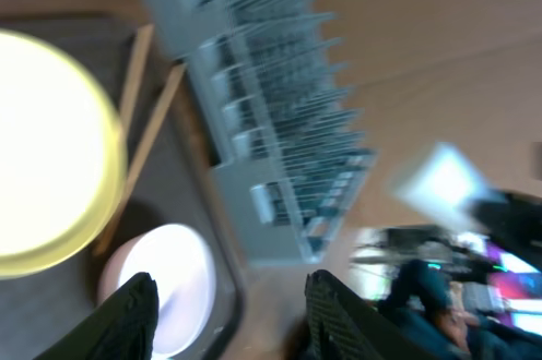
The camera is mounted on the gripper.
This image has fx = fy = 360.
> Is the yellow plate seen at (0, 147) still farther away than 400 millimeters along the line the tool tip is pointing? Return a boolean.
false
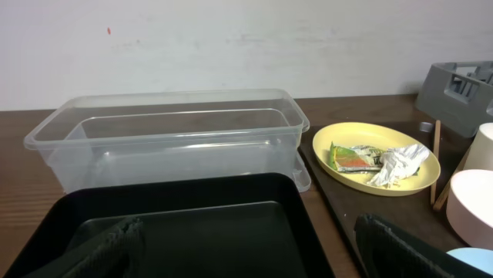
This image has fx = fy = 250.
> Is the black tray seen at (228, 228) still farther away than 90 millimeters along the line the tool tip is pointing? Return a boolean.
true
